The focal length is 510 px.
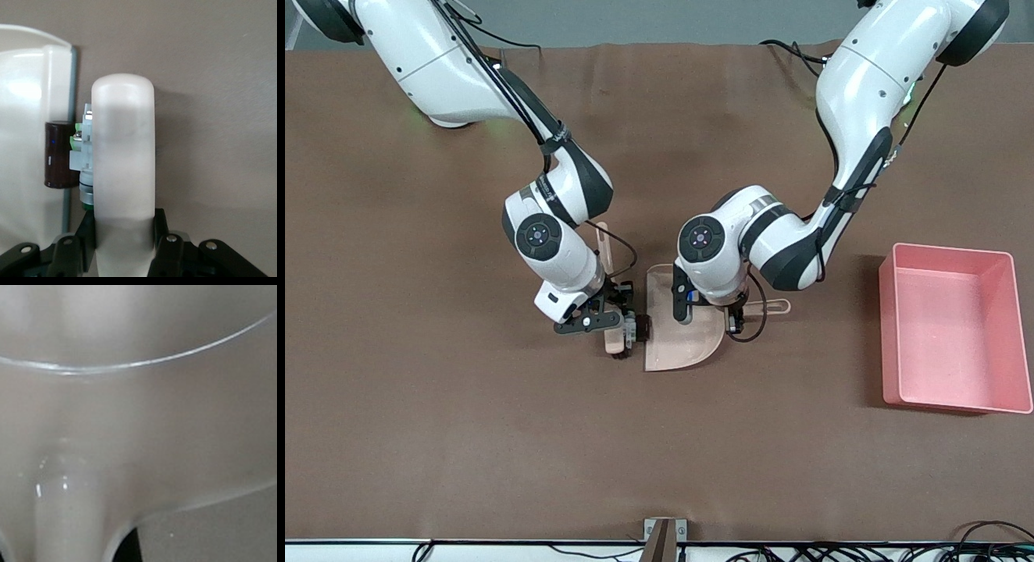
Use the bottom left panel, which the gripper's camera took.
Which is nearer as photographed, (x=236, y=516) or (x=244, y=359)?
(x=244, y=359)

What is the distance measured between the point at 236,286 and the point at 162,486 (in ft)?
0.230

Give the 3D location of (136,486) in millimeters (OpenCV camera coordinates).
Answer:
(-1, 18, 152)

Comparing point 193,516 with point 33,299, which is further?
point 193,516

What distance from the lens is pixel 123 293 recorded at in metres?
0.169

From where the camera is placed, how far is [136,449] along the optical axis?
0.160 m

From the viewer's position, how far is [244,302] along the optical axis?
17.1 centimetres

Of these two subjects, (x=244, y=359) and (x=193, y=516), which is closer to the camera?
(x=244, y=359)

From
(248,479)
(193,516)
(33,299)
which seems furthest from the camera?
(193,516)

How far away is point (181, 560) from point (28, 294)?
12.9 cm

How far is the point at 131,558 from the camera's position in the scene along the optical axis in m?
0.139

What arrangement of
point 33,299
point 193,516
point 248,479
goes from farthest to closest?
point 193,516
point 33,299
point 248,479

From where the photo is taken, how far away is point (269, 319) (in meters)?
0.172

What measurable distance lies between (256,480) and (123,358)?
6.3 centimetres

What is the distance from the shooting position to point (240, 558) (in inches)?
8.92

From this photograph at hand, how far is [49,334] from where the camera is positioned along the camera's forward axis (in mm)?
174

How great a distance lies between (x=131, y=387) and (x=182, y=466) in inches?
1.42

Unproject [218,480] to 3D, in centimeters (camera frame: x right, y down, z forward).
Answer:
(2.2, 1.6, 14.9)

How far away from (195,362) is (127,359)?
2.4 cm

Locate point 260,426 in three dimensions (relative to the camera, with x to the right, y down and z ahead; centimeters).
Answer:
(3.6, 0.1, 15.5)

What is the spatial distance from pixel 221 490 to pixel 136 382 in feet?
0.163

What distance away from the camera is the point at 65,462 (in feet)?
0.515

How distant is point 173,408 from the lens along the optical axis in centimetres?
16.8
